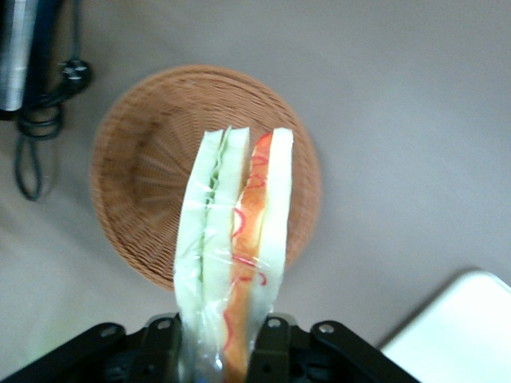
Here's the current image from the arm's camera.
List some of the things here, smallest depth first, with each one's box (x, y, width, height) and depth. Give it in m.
- white rectangular object: [382, 271, 129, 112]; 0.426 m
- brown wicker basket: [92, 65, 229, 225]; 0.426 m

